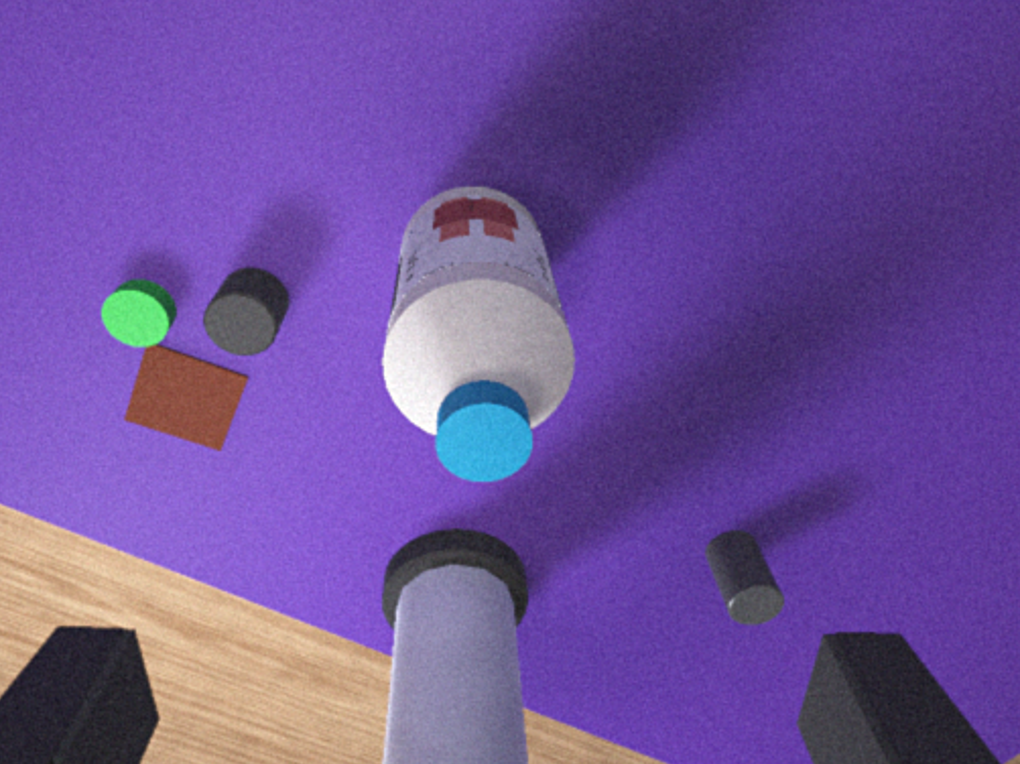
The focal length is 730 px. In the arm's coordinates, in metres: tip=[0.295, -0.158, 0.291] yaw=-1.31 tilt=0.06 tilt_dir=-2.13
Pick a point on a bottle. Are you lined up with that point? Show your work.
Bottle: at (476, 332)
Where the gripper would land: (459, 150)
Gap right in the picture ≈ 0.004 m
Gap up in the picture ≈ -0.028 m
Picture right, in the arm's axes = (cos(yaw), sin(yaw)) = (cos(-1.31), sin(-1.31)) = (0.258, -0.966)
Picture up, in the arm's axes = (-sin(yaw), cos(yaw)) = (0.966, 0.258)
Move = gap right × picture right + gap up × picture up = 0.004 × (0.258, -0.966) + (-0.028) × (0.966, 0.258) = (-0.026, -0.011) m
Target = tip + move = (0.295, -0.158) + (-0.026, -0.011) = (0.269, -0.169) m
Distance to move = √((-0.026)² + (-0.011)²) = 0.028 m
Lined up (within 0.02 m)? 0.028 ≥ 0.02, so no
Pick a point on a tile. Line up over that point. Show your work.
Tile: at (185, 397)
Where the gripper would land: (459, 150)
Gap right in the picture ≈ -0.146 m
Gap up in the picture ≈ -0.130 m
Picture right, in the arm's axes = (cos(yaw), sin(yaw)) = (cos(-1.31), sin(-1.31)) = (0.258, -0.966)
Picture up, in the arm's axes = (-sin(yaw), cos(yaw)) = (0.966, 0.258)
Move = gap right × picture right + gap up × picture up = -0.146 × (0.258, -0.966) + (-0.130) × (0.966, 0.258) = (-0.163, 0.107) m
Target = tip + move = (0.295, -0.158) + (-0.163, 0.107) = (0.132, -0.051) m
Distance to move = √((-0.163)² + 0.107²) = 0.195 m
Lined up before moving (within 0.02 m)? 0.195 ≥ 0.02, so no
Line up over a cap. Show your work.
Cap: at (139, 313)
Where the gripper would land: (459, 150)
Gap right in the picture ≈ -0.154 m
Gap up in the picture ≈ -0.075 m
Picture right, in the arm's axes = (cos(yaw), sin(yaw)) = (cos(-1.31), sin(-1.31)) = (0.258, -0.966)
Picture up, in the arm's axes = (-sin(yaw), cos(yaw)) = (0.966, 0.258)
Move = gap right × picture right + gap up × picture up = -0.154 × (0.258, -0.966) + (-0.075) × (0.966, 0.258) = (-0.112, 0.129) m
Target = tip + move = (0.295, -0.158) + (-0.112, 0.129) = (0.183, -0.029) m
Distance to move = √((-0.112)² + 0.129²) = 0.171 m
Lined up before moving (within 0.02 m)? 0.171 ≥ 0.02, so no
